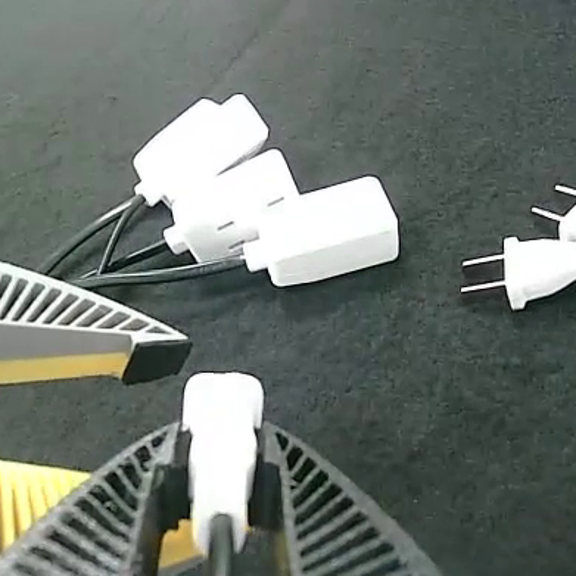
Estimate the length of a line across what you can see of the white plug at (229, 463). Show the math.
Real size ≈ 1.2 cm
Endpoints: (188, 461), (255, 465)
Size in the image = sqrt((255 - 188)^2 + (465 - 461)^2) = 67 px
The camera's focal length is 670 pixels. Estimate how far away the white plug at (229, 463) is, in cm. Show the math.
Distance = focal length * real size / size in the image = 670 * 1.2 / 67 = 12.0 cm
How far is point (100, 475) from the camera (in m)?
0.108
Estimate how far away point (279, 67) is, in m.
0.322
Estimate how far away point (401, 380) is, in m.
0.211
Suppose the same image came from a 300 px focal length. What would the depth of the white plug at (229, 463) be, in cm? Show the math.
Distance = focal length * real size / size in the image = 300 * 1.2 / 67 = 5.4 cm
